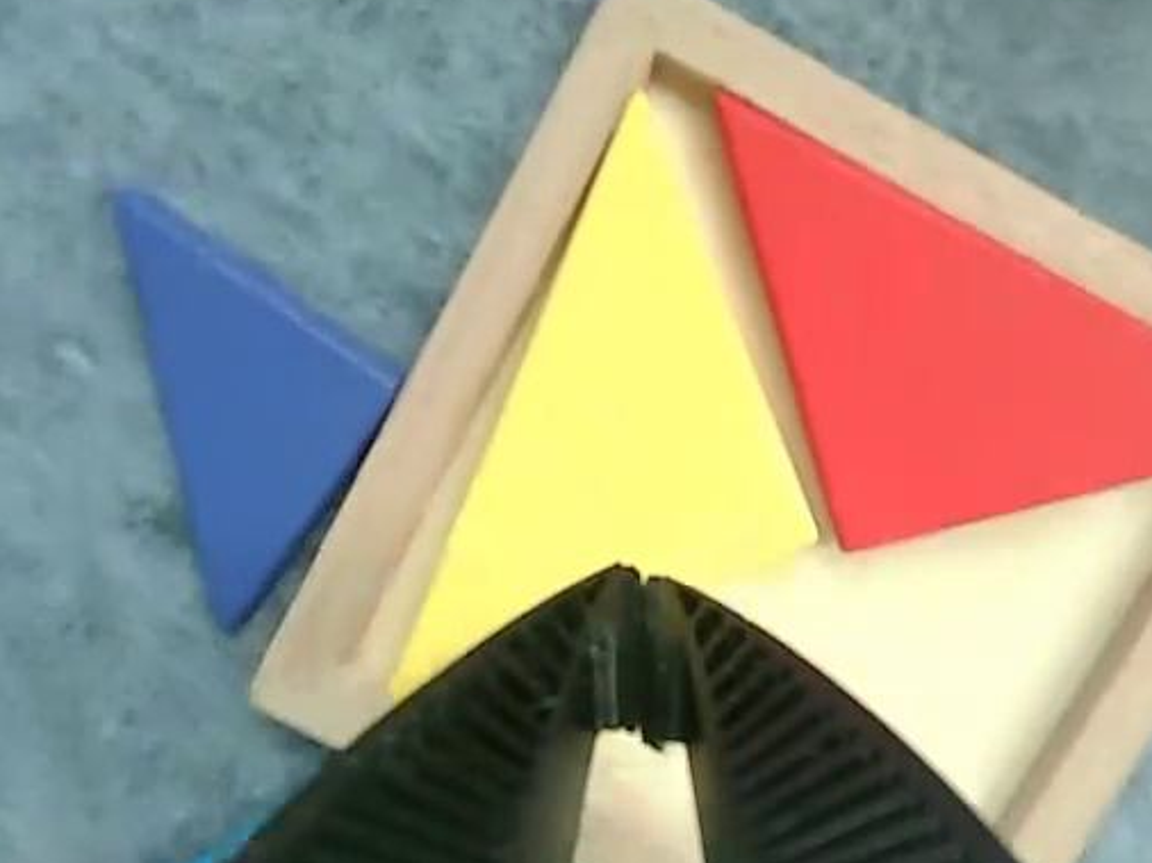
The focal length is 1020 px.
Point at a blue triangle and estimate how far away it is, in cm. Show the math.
Position in the image: (231, 383)
Edges: (162, 414), (392, 358)
Size in pixels = √((392 - 162)² + (414 - 358)²) = 237 px
True size ≈ 3.3 cm
Distance = focal length × true size / size in pixels = 1020 × 3.3 / 237 = 14.2 cm
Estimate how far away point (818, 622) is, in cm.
15.5
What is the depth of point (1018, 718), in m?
0.16
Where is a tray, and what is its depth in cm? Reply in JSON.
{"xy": [461, 347], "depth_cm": 14.4}
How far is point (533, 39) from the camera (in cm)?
14.7
